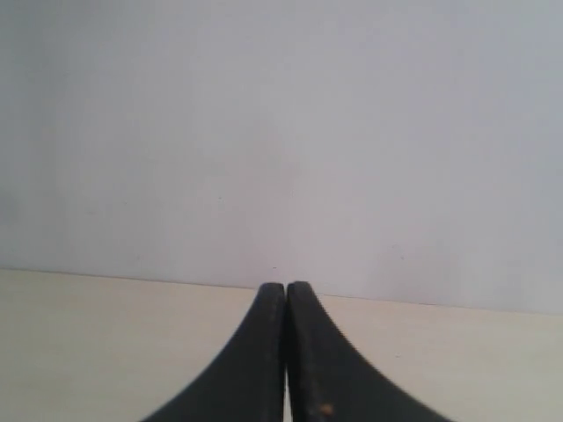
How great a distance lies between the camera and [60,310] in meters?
0.69

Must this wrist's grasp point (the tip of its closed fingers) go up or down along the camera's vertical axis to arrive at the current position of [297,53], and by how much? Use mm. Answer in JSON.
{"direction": "up", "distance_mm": 232}

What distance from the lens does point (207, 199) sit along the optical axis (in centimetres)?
71.9

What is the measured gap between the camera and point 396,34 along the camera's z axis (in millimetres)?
585

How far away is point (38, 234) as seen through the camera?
0.80 metres

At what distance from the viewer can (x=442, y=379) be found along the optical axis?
0.55 meters

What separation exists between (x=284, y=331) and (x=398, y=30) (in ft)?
1.86

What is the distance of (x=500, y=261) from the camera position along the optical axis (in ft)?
2.19

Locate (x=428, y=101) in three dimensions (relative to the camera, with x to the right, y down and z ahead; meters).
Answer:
(0.207, -0.128, 0.607)

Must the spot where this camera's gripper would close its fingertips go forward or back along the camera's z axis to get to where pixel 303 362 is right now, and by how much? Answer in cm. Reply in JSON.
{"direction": "back", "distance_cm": 4.1}

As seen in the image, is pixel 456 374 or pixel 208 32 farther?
pixel 208 32

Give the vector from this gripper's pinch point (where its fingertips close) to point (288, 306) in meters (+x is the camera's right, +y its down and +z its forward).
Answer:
(0.000, -0.008, -0.020)

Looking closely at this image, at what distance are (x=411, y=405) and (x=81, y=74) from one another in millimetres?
735

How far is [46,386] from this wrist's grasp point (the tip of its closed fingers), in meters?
0.54

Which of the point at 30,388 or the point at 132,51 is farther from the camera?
the point at 132,51

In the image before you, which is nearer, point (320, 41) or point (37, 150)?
point (320, 41)

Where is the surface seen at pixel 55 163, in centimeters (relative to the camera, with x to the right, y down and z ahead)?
(-38.3, -5.0, 74.7)

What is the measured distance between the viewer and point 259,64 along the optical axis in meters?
0.63

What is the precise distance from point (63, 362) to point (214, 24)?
504mm

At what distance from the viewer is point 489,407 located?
50.2 centimetres

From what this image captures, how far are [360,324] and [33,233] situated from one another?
60.5cm

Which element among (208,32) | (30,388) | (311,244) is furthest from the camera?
(311,244)

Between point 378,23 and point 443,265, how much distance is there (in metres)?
0.38

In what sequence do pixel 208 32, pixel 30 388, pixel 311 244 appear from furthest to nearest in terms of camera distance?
pixel 311 244, pixel 208 32, pixel 30 388

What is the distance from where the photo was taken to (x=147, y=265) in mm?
785

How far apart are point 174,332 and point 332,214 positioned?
297mm

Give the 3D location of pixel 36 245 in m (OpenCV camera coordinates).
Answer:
(-0.452, 0.097, 0.813)
